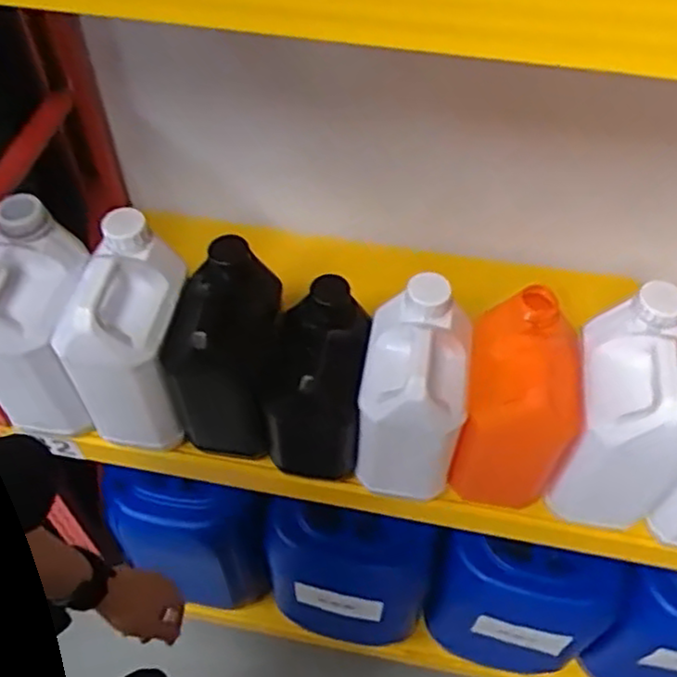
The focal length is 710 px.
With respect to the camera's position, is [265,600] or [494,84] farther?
[265,600]

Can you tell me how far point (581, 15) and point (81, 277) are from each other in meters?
0.543

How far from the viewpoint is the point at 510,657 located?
1.275 metres

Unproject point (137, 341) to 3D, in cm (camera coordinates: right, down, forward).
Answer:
(-20.2, 0.3, 72.0)

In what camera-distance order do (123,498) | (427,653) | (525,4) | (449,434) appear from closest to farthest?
1. (525,4)
2. (449,434)
3. (123,498)
4. (427,653)

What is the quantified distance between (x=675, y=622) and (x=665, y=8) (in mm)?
961

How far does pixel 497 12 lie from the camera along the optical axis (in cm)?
37.0

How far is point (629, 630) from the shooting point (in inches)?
42.70

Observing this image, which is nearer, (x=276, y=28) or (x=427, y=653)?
(x=276, y=28)

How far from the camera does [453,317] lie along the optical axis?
0.711m

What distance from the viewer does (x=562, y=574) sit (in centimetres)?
104.6

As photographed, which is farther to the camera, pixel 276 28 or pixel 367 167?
pixel 367 167

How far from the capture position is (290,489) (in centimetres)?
84.9

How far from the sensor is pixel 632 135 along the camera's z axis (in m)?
0.910

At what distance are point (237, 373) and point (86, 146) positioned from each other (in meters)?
0.496

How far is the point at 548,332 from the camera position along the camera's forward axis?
0.694 metres

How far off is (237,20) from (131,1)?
0.061 m

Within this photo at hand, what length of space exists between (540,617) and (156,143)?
0.884 m

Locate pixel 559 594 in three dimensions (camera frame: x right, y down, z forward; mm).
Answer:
(324, 376, 1047)

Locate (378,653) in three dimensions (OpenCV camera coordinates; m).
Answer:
(0.077, 0.597, 1.356)

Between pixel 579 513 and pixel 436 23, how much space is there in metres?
0.570

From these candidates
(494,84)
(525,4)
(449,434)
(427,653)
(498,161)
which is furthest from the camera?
(427,653)

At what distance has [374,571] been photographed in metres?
1.077
